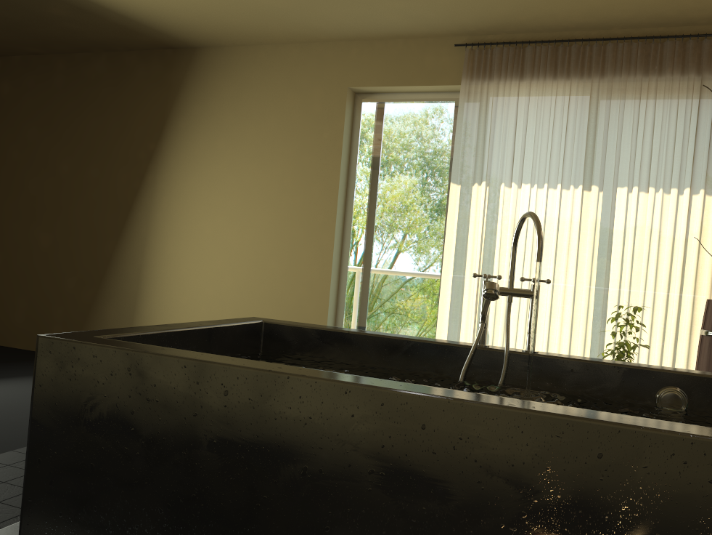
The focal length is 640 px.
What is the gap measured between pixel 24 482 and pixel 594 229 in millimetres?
3525

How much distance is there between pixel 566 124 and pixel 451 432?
343 cm

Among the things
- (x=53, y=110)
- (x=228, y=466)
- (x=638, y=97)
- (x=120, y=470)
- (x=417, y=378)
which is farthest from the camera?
(x=53, y=110)

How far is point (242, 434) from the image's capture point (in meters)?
1.38

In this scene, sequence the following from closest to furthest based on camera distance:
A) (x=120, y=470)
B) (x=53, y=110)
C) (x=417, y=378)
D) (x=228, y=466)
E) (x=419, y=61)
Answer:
(x=228, y=466) < (x=120, y=470) < (x=417, y=378) < (x=419, y=61) < (x=53, y=110)

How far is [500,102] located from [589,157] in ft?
2.30

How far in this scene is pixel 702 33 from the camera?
13.0 feet

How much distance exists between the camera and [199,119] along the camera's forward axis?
5224mm

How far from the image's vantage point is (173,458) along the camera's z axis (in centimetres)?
144

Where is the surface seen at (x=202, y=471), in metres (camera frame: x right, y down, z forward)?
(-0.33, 0.44, 1.41)

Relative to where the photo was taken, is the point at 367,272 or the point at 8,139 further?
the point at 8,139

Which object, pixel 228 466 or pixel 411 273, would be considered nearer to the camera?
pixel 228 466

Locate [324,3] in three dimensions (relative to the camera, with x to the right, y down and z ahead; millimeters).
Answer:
(-205, -1700, 4128)

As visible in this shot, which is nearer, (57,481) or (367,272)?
(57,481)

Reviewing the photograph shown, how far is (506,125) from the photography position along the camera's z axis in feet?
14.2

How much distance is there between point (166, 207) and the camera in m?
5.31

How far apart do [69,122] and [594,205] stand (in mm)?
4453

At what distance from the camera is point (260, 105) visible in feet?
16.5

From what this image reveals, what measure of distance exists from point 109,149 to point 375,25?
8.50 feet

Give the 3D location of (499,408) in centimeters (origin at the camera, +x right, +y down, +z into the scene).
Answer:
(27, 26, 119)

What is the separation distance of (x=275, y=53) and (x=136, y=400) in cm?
403

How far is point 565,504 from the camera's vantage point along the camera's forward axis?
115 cm

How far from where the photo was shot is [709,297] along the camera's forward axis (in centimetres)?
387
